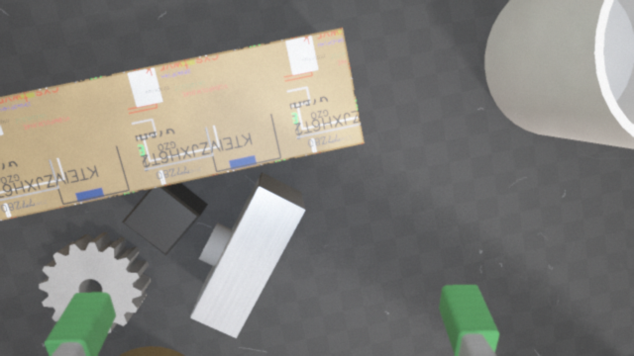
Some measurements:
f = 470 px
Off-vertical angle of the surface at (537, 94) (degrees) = 0
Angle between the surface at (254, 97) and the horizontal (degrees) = 0
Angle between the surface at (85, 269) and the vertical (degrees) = 90
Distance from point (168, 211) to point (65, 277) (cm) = 7
